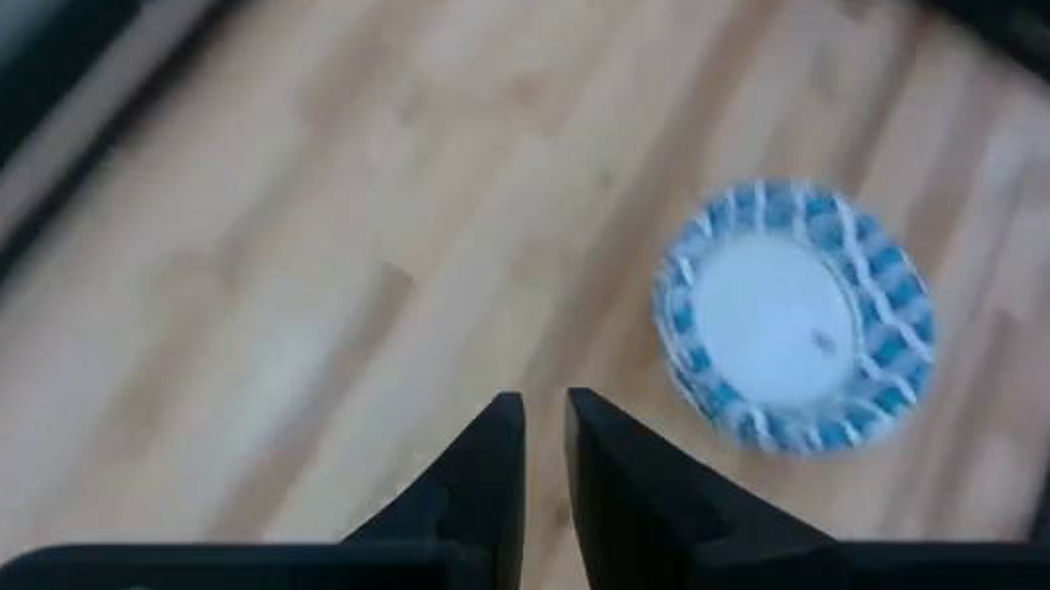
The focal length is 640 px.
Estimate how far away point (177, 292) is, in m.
0.423
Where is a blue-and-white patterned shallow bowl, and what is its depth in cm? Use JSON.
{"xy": [793, 299], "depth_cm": 47.1}
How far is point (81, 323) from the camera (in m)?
0.409
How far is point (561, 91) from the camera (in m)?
0.500
